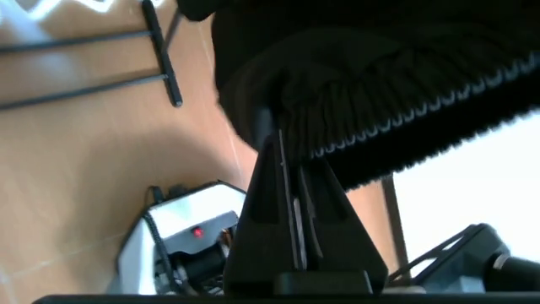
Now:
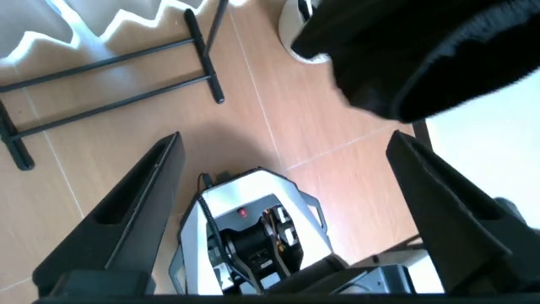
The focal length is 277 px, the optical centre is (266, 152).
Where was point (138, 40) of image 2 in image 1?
[82, 24]
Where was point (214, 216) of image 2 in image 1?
[163, 237]
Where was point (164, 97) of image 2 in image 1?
[111, 95]
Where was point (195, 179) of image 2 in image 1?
[142, 193]
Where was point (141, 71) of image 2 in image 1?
[83, 61]
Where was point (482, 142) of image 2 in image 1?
[437, 163]
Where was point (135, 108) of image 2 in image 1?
[72, 105]
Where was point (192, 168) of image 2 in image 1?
[140, 180]
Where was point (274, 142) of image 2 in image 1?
[236, 153]
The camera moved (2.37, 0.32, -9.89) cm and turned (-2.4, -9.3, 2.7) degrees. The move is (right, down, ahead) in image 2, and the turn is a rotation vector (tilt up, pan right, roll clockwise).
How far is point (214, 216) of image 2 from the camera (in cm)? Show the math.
Match in image 1: (163, 237)
Lens distortion: small
Corrected for the turn = (163, 237) rotated by (2.4, 9.3, -2.7) degrees = (216, 225)
Shift in y = 225 - 216 = 9 px, too small to triangulate
Depth by eye ≈ 95.1 cm
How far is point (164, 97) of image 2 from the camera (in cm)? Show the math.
Match in image 1: (111, 95)
Lens distortion: small
Corrected for the turn = (111, 95) rotated by (2.4, 9.3, -2.7) degrees = (162, 93)
Shift in y = 93 - 97 = -4 px, too small to triangulate
Depth by eye ≈ 113.1 cm
